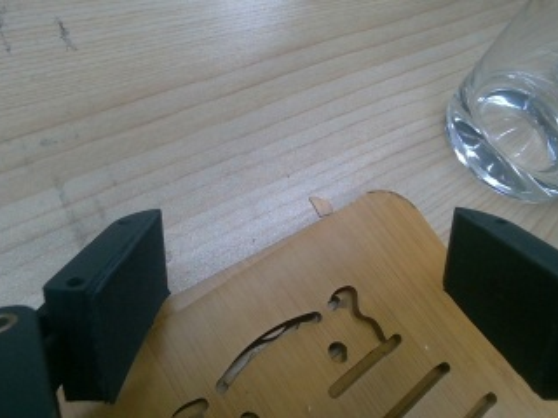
- Checking: how far is pixel x=497, y=321 from my camera right now? Measure in centimeters.
- Approximately 8.2 cm
- Pixel x=272, y=262 — depth? Measure in centimeters.
- Approximately 11.9 cm
- What's the distance from my viewpoint to pixel x=400, y=147? Measure in centimeters.
- Approximately 16.1 cm
- how far away is pixel x=126, y=75 from the camera in this shot
Measure in centimeters.
- Approximately 14.5 cm
